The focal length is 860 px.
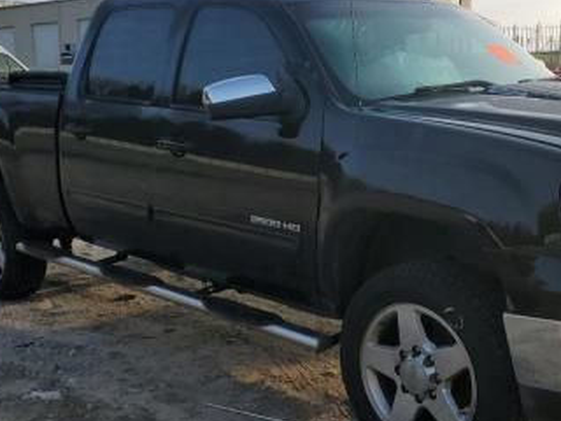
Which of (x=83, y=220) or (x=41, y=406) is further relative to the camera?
(x=83, y=220)

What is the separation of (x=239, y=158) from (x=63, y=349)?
1.83 meters

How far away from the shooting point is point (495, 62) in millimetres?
4285

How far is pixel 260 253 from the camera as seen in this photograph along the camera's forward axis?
13.0 feet

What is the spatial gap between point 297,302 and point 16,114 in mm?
2536

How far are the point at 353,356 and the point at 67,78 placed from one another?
9.15 feet

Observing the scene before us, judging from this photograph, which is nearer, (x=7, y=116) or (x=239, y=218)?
(x=239, y=218)

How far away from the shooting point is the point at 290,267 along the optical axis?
383 centimetres

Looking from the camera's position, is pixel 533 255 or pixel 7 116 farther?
pixel 7 116

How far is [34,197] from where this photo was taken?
5503mm

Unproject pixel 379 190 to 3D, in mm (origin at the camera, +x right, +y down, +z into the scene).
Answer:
(381, -78, 3272)

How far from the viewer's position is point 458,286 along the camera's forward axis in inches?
121

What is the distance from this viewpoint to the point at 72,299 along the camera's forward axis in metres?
6.03

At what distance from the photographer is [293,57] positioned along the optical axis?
12.4ft

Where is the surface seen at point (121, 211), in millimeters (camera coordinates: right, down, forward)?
(-866, 4, 4777)

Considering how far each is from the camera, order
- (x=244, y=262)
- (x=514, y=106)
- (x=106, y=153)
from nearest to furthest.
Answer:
1. (x=514, y=106)
2. (x=244, y=262)
3. (x=106, y=153)

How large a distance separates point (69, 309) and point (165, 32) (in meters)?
2.16

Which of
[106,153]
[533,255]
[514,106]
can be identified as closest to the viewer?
[533,255]

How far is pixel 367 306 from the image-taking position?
11.0 feet

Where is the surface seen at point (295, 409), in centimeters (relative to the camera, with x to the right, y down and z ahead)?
(7, 94, 406)

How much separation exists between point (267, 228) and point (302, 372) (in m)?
1.00

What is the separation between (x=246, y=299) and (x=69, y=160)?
1.34 metres

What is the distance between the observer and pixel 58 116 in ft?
16.9
